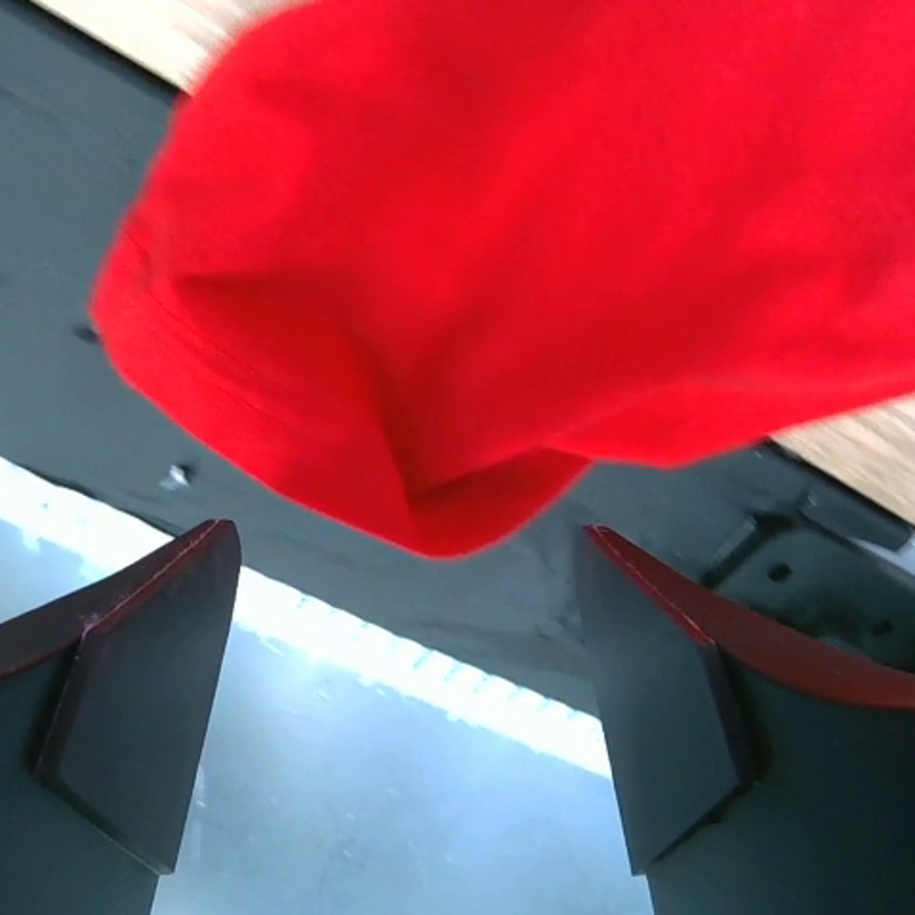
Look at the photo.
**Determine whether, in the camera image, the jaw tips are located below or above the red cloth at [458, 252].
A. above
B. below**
B

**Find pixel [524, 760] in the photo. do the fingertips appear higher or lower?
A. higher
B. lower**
A

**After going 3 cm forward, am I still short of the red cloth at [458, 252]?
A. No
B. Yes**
B

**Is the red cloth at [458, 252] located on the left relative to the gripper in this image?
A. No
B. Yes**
A

